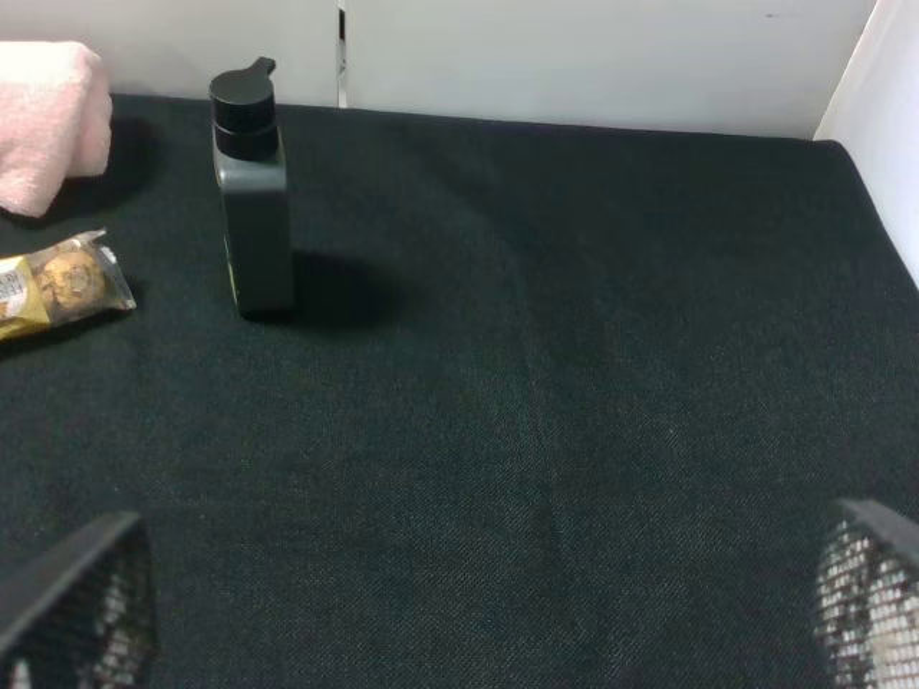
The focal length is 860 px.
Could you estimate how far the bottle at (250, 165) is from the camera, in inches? Depth: 17.8 inches.
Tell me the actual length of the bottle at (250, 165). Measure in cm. I'd say 13.7 centimetres.
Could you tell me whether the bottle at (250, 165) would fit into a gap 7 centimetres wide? yes
